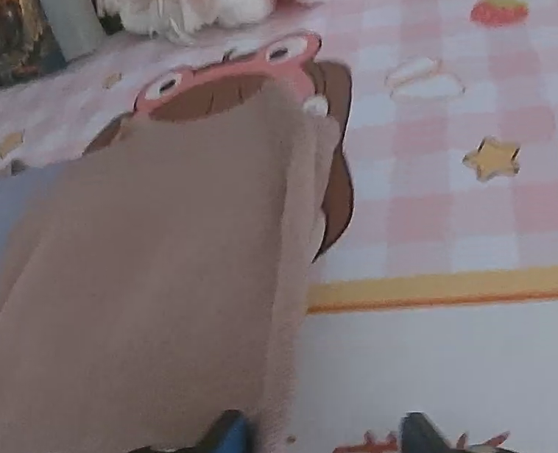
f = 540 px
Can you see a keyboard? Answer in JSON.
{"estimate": false}
How far is the pinkish-brown towel near x=147, y=261 from me, looking through this camera? I need it in inches. Answer in JSON.
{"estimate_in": 8.5}
is the spot at pixel x=364, y=438 further away than 5 inches from cam
Answer in JSON.
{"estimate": true}
